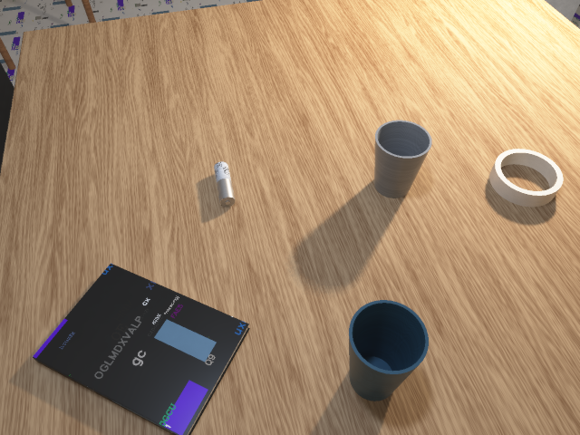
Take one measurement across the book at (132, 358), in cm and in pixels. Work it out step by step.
True span ≈ 13.4 cm
Edge pixels: (110, 400), (170, 289)
Span in pixels = √((170 − 110)² + (400 − 289)²) = 126 px
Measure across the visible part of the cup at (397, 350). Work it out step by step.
True span ≈ 6.8 cm
Edge pixels: (349, 350), (427, 350)
Span in pixels = 427 − 349 = 78 px
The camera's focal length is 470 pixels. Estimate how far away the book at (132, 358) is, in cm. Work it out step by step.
Distance from the camera = focal length × true span ÷ span in pixels = 470 × 13.4 ÷ 126 = 50.0 cm
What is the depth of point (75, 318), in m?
0.535
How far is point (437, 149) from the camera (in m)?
0.725
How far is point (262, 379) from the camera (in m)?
0.504
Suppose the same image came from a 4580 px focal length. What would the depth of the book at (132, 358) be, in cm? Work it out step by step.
Distance from the camera = focal length × true span ÷ span in pixels = 4580 × 13.4 ÷ 126 = 487.1 cm
